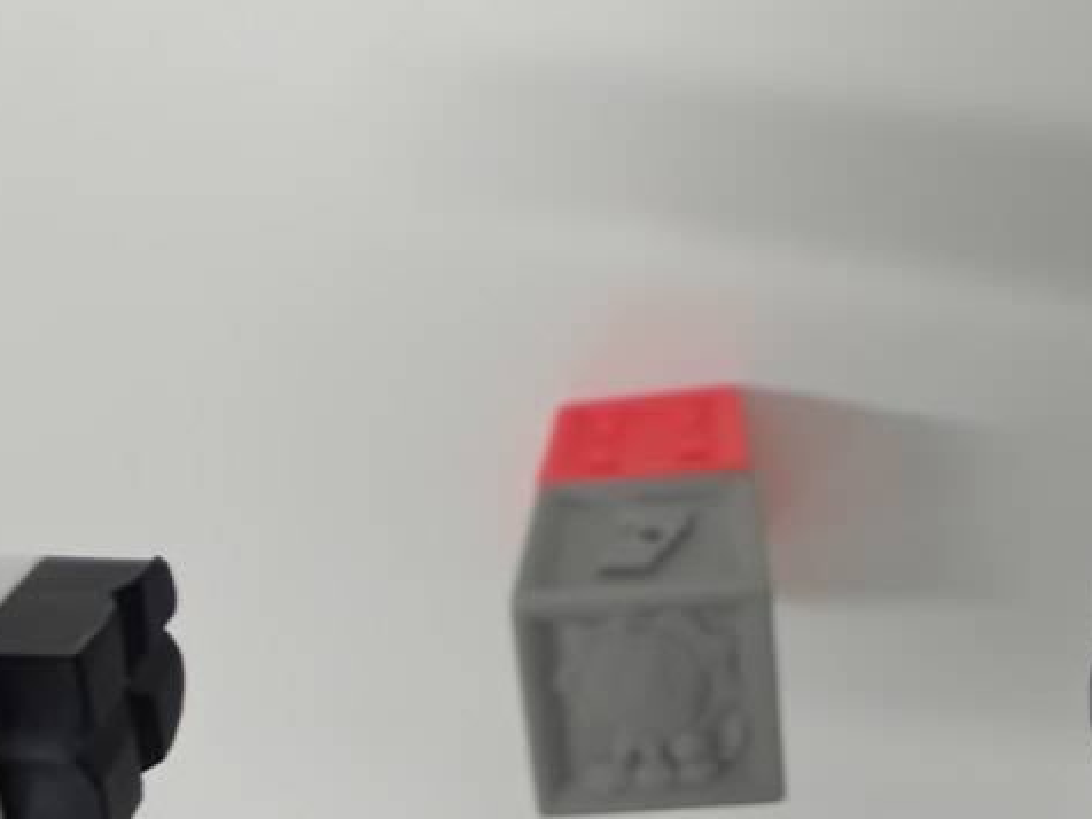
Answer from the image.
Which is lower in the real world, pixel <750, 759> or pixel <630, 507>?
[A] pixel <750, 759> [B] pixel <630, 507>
[B]
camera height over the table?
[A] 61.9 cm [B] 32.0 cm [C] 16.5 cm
[B]
